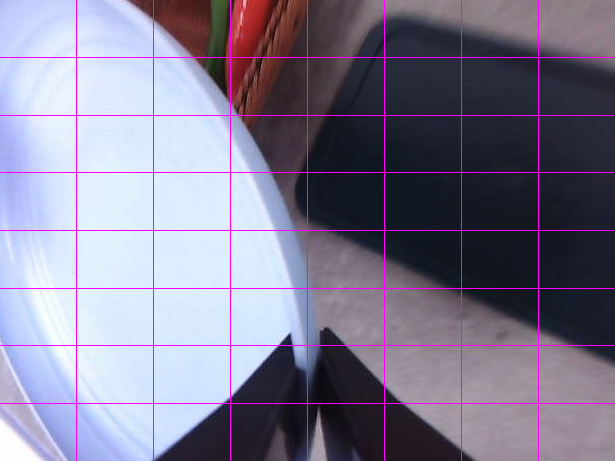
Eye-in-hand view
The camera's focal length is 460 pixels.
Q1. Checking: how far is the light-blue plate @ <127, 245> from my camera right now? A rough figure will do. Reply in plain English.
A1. The distance from the camera to the light-blue plate @ <127, 245> is 17 cm.

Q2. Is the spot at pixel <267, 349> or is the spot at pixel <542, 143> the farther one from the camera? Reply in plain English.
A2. Between the spot at pixel <267, 349> and the spot at pixel <542, 143>, the object deeper in the scene is the spot at pixel <542, 143>.

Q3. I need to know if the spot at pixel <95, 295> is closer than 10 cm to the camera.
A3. no

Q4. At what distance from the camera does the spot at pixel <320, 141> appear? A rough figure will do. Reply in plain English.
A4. The z-distance from the camera to the spot at pixel <320, 141> is 34 cm.

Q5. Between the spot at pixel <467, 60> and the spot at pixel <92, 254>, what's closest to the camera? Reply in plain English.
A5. Between the spot at pixel <467, 60> and the spot at pixel <92, 254>, the one that comes first in depth is the spot at pixel <92, 254>.

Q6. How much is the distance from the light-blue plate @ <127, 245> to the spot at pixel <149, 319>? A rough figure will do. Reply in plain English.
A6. Going straight from the light-blue plate @ <127, 245> to the spot at pixel <149, 319> covers 3 cm.

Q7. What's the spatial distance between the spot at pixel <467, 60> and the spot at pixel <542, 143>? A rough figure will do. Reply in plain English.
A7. Going straight from the spot at pixel <467, 60> to the spot at pixel <542, 143> covers 7 cm.

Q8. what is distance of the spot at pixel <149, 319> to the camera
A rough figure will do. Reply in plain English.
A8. The distance from the camera to the spot at pixel <149, 319> is 17 cm.

